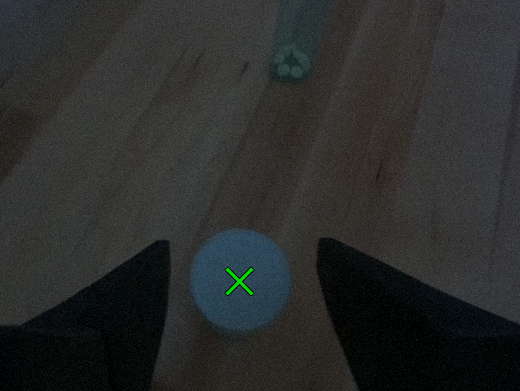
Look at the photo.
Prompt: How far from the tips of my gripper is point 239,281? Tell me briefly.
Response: Approximately 1.7cm.

